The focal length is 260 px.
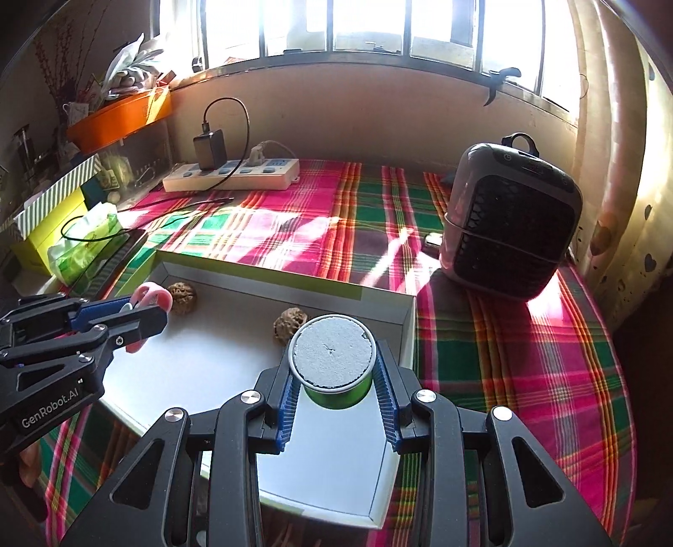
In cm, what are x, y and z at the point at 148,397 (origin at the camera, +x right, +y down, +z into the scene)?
(-14.0, 8.7, 14.3)

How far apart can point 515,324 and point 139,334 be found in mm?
284

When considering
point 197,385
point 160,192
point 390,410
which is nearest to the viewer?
point 390,410

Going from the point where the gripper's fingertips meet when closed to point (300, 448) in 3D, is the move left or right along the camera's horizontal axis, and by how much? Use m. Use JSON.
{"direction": "left", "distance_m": 0.022}

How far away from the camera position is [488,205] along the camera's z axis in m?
0.162

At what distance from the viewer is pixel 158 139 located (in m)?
0.420

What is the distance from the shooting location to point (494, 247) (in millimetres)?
177

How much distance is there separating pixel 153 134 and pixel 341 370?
2.041ft

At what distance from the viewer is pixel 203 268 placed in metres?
0.207

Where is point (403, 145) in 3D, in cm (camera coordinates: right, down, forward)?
(13.0, -25.8, 42.9)

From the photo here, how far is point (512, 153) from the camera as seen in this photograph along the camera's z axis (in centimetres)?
13.9

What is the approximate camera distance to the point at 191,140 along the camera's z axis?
1.558ft

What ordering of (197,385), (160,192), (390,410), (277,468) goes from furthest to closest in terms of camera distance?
(160,192), (197,385), (277,468), (390,410)

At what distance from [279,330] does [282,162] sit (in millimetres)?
311

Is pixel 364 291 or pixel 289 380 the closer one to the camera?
pixel 289 380

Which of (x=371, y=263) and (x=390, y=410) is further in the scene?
(x=371, y=263)

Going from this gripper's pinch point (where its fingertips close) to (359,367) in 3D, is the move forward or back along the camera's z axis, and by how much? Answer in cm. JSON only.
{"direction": "back", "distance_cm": 3.8}

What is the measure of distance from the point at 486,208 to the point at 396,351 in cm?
12.6

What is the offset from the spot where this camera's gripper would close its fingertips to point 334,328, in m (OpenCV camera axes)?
(-0.001, -0.018, -0.028)

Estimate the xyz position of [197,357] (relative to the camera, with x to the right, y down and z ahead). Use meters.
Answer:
(-0.104, 0.057, 0.172)

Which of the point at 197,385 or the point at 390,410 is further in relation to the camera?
the point at 197,385

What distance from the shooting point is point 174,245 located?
0.888 ft

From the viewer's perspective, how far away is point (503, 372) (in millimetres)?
163

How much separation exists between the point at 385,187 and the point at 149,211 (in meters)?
0.388

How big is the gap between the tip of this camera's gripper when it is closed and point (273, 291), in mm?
94

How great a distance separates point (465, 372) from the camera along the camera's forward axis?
0.547 feet

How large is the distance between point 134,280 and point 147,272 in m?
0.018
